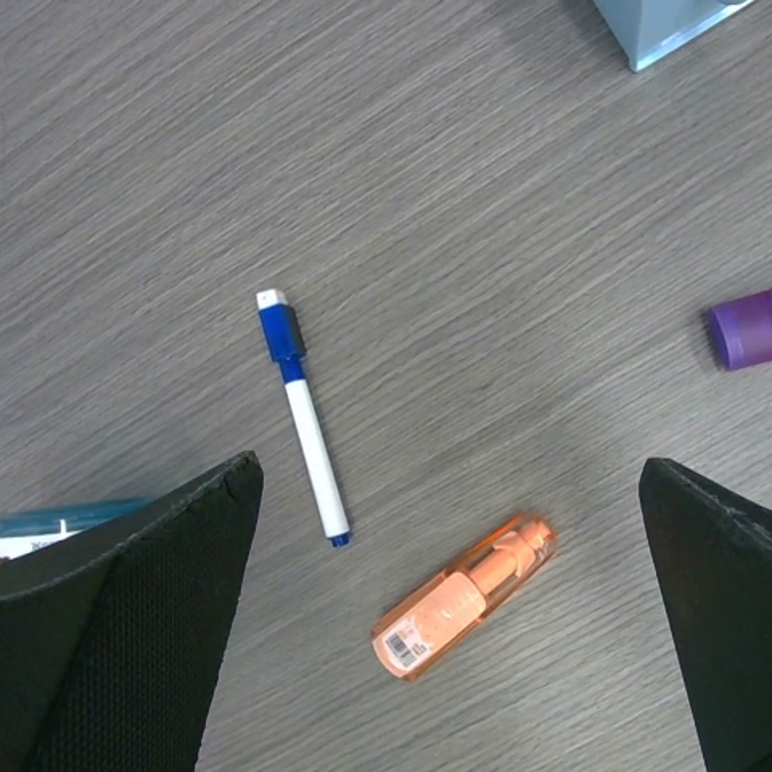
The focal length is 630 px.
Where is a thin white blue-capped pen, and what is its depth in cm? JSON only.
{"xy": [279, 317], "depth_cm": 26.2}
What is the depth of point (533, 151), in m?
0.263
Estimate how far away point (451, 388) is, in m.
0.263
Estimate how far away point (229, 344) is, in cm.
27.8
